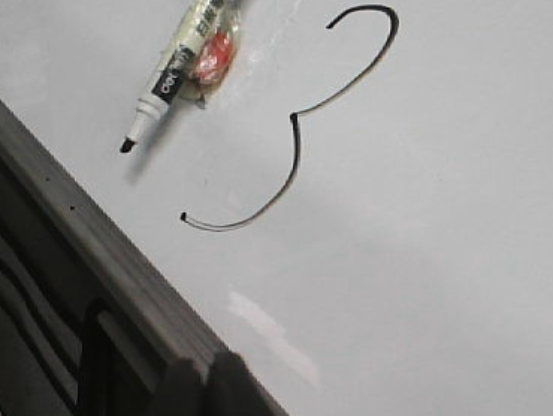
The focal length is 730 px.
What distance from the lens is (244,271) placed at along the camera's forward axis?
0.302m

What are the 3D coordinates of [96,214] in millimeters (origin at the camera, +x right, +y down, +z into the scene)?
(-90, 3, 361)

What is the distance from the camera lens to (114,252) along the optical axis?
33.9cm

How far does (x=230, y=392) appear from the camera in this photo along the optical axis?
0.320ft

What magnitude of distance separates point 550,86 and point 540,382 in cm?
10.4

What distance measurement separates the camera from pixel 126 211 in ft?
1.156

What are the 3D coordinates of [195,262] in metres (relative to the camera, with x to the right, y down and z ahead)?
(-0.036, 0.024, 0.317)

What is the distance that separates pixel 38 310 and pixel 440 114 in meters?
0.372

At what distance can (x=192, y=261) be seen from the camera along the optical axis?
12.52 inches

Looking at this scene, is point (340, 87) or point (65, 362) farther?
point (65, 362)

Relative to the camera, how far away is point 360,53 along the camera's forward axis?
32.1 centimetres

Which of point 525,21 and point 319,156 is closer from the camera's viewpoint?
point 525,21

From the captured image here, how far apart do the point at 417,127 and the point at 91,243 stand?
0.162 m

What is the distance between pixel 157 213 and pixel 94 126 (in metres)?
0.084

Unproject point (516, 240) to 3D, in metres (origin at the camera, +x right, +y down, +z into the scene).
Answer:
(0.079, 0.011, 0.251)

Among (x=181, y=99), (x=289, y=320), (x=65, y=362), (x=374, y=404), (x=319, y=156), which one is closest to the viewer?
(x=374, y=404)

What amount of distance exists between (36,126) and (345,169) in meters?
0.215

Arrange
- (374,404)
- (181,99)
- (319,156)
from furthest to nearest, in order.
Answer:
(181,99) → (319,156) → (374,404)

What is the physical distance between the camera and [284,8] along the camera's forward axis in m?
0.358

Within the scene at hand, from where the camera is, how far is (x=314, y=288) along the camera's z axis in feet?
0.926

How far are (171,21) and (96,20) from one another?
6.6 cm

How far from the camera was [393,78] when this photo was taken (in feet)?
1.004

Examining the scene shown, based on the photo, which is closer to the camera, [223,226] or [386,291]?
[386,291]
